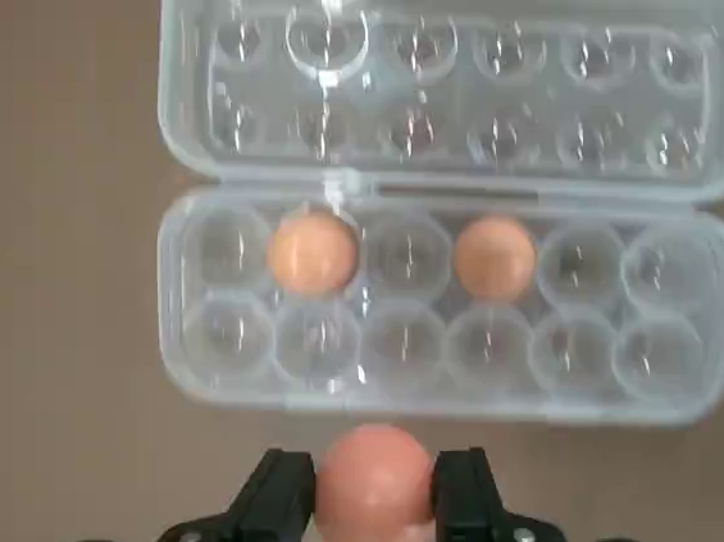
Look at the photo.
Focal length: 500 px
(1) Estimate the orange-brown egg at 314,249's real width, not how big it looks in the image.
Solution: Approximately 46 millimetres
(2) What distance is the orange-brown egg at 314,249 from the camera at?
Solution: Approximately 244 millimetres
